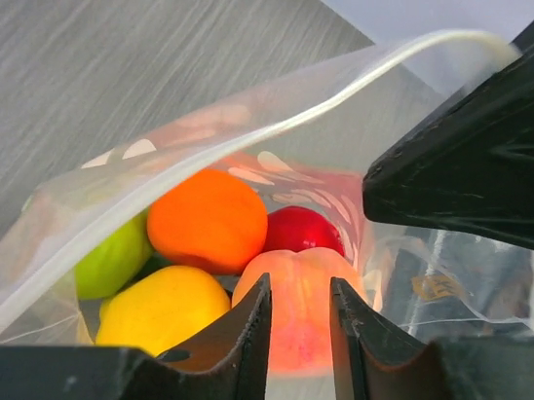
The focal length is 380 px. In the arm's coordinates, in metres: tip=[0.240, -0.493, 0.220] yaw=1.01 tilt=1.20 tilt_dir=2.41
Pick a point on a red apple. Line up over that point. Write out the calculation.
Red apple: at (297, 232)
Going straight down, the gripper lands at: (215, 318)
Error right in the image ~ 0.034 m
Error up in the image ~ 0.052 m
Image right, in the arm's axes = (cos(yaw), sin(yaw)) = (cos(1.01), sin(1.01)) = (0.532, 0.847)
Image up, in the arm's axes = (-sin(yaw), cos(yaw)) = (-0.847, 0.532)
Move = error right * image right + error up * image up = 0.034 * (0.532, 0.847) + 0.052 * (-0.847, 0.532) = (-0.026, 0.056) m
Target = tip + move = (0.240, -0.493) + (-0.026, 0.056) = (0.214, -0.437) m
Length of the move = sqrt((-0.026)**2 + 0.056**2) = 0.062 m
Lined up before moving (within 0.02 m)? 0.062 >= 0.02, so no
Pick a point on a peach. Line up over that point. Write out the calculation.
Peach: at (300, 302)
Going straight down, the gripper lands at: (215, 318)
Error right in the image ~ 0.019 m
Error up in the image ~ -0.001 m
Image right, in the arm's axes = (cos(yaw), sin(yaw)) = (cos(1.01), sin(1.01)) = (0.532, 0.847)
Image up, in the arm's axes = (-sin(yaw), cos(yaw)) = (-0.847, 0.532)
Move = error right * image right + error up * image up = 0.019 * (0.532, 0.847) + (-0.001) * (-0.847, 0.532) = (0.011, 0.016) m
Target = tip + move = (0.240, -0.493) + (0.011, 0.016) = (0.251, -0.477) m
Length of the move = sqrt(0.011**2 + 0.016**2) = 0.019 m
Lined up before moving (within 0.02 m)? 0.019 < 0.02, so yes
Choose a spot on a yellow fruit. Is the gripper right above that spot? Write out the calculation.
Yellow fruit: at (161, 309)
Going straight down, the gripper lands at: (215, 318)
Error right in the image ~ -0.048 m
Error up in the image ~ -0.003 m
Image right, in the arm's axes = (cos(yaw), sin(yaw)) = (cos(1.01), sin(1.01)) = (0.532, 0.847)
Image up, in the arm's axes = (-sin(yaw), cos(yaw)) = (-0.847, 0.532)
Move = error right * image right + error up * image up = -0.048 * (0.532, 0.847) + (-0.003) * (-0.847, 0.532) = (-0.023, -0.042) m
Target = tip + move = (0.240, -0.493) + (-0.023, -0.042) = (0.217, -0.535) m
Length of the move = sqrt((-0.023)**2 + (-0.042)**2) = 0.048 m
Lined up (within 0.02 m)? 0.048 >= 0.02, so no
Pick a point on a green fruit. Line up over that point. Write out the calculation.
Green fruit: at (109, 263)
Going straight down, the gripper lands at: (215, 318)
Error right in the image ~ -0.080 m
Error up in the image ~ 0.028 m
Image right, in the arm's axes = (cos(yaw), sin(yaw)) = (cos(1.01), sin(1.01)) = (0.532, 0.847)
Image up, in the arm's axes = (-sin(yaw), cos(yaw)) = (-0.847, 0.532)
Move = error right * image right + error up * image up = -0.080 * (0.532, 0.847) + 0.028 * (-0.847, 0.532) = (-0.066, -0.053) m
Target = tip + move = (0.240, -0.493) + (-0.066, -0.053) = (0.174, -0.546) m
Length of the move = sqrt((-0.066)**2 + (-0.053)**2) = 0.085 m
Lined up before moving (within 0.02 m)? 0.085 >= 0.02, so no
